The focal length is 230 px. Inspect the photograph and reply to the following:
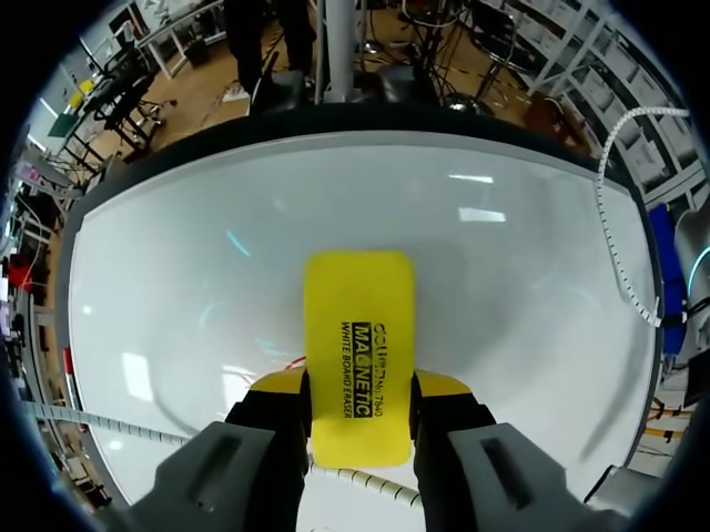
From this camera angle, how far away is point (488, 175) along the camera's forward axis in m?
0.15

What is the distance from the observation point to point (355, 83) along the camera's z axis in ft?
2.35

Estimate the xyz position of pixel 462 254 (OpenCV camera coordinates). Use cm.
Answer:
(6.2, -1.1, 13.5)

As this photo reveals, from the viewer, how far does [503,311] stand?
129 mm

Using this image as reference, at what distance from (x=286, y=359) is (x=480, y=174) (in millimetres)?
181

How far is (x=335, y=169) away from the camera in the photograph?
0.14m

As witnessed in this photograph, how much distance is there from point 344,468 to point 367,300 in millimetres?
86

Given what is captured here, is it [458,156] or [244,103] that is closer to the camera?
[458,156]

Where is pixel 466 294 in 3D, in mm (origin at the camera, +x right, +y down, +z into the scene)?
(63, 14, 130)

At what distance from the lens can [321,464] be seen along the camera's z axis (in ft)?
0.26

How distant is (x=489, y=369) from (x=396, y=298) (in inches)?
3.46

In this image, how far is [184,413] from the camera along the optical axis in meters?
0.11

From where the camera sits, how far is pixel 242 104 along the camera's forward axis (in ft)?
3.49

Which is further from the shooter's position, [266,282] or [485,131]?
[485,131]

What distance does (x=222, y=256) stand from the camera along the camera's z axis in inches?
5.15

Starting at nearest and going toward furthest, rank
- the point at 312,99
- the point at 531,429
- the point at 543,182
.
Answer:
the point at 531,429 → the point at 543,182 → the point at 312,99

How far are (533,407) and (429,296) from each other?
12.4cm

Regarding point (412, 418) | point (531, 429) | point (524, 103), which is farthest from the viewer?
point (524, 103)

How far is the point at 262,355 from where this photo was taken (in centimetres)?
12.1

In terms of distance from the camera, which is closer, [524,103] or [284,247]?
[284,247]

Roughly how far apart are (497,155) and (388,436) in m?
0.21

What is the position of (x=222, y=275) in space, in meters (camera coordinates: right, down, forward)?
(-0.087, 0.003, 0.129)

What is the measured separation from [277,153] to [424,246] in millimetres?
120
